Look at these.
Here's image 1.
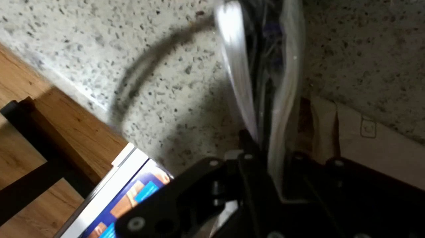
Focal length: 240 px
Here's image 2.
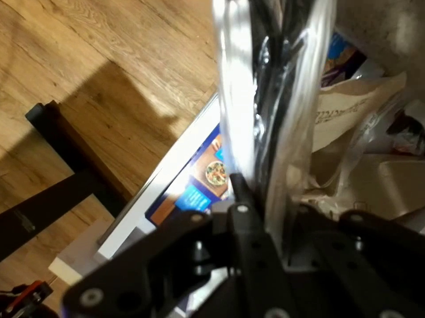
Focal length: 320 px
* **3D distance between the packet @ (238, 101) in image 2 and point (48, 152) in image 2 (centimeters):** 118.9
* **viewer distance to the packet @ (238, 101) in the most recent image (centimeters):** 15.6
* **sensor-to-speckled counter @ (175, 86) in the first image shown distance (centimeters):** 16.5
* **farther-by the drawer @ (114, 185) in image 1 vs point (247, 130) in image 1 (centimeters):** 9.7
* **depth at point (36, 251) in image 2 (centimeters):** 125.5
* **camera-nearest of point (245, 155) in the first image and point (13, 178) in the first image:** point (245, 155) in the first image
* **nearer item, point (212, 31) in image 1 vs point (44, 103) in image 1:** point (212, 31) in image 1
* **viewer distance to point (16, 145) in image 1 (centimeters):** 106.0
